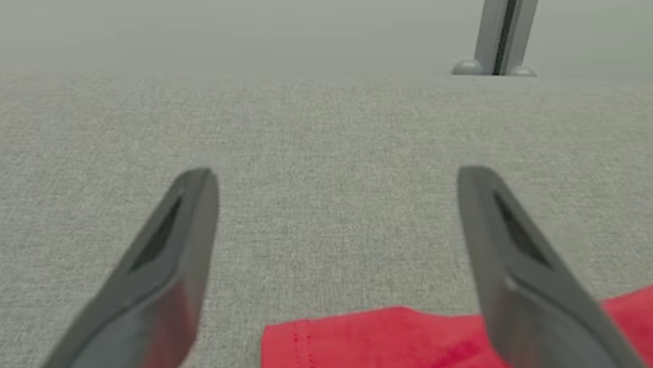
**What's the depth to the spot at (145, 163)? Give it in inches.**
13.3 in

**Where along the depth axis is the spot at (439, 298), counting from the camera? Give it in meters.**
0.258 m

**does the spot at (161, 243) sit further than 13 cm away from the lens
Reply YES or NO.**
NO

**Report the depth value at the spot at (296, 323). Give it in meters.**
0.235 m

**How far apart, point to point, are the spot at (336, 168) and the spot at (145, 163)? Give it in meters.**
0.106 m

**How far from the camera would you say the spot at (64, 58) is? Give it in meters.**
0.775 m

